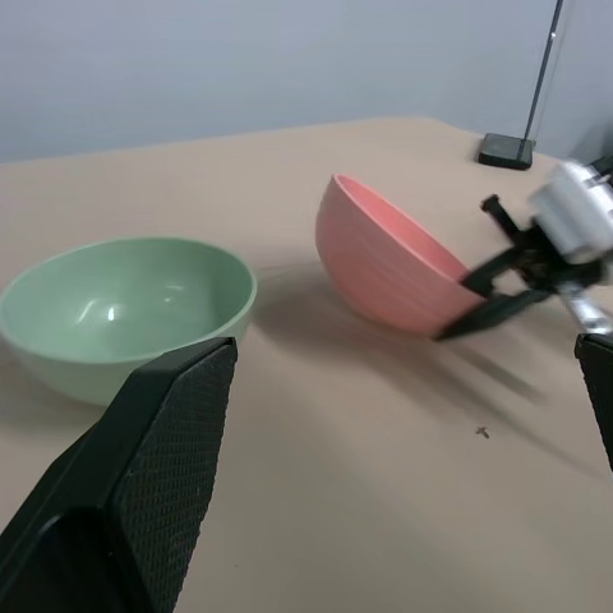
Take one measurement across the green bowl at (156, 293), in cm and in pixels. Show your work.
Actual span: about 13.2 cm
Edges: (20, 359), (235, 256)
Span in the image = sqrt((235 - 20)^2 + (359 - 256)^2) = 238 px
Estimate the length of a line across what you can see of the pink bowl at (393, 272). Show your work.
Actual span: about 10.9 cm
Edges: (319, 209), (450, 321)
Span in the image = sqrt((450 - 319)^2 + (321 - 209)^2) = 172 px
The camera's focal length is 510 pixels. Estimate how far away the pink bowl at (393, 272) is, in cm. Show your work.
Depth = focal length * actual span / span in the image = 510 * 10.9 / 172 = 32.3 cm
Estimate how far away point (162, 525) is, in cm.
6.7
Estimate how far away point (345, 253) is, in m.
0.304
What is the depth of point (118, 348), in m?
0.313
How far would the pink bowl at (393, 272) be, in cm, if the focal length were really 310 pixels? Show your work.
Depth = focal length * actual span / span in the image = 310 * 10.9 / 172 = 19.6 cm
